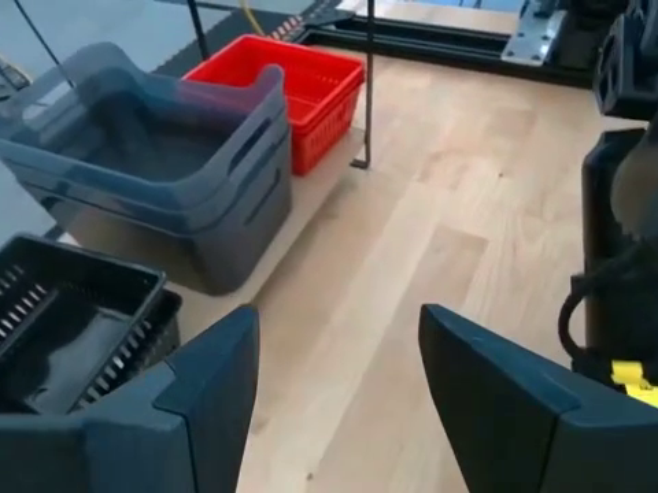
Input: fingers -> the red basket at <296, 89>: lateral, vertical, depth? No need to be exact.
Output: 1 centimetre to the left; 6 centimetres up; 41 centimetres forward
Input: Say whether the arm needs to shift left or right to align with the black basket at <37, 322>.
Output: left
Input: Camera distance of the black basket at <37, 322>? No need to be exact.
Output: roughly 36 centimetres
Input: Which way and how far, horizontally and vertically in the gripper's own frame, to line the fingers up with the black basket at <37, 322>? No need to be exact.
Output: 23 centimetres left; 12 centimetres down
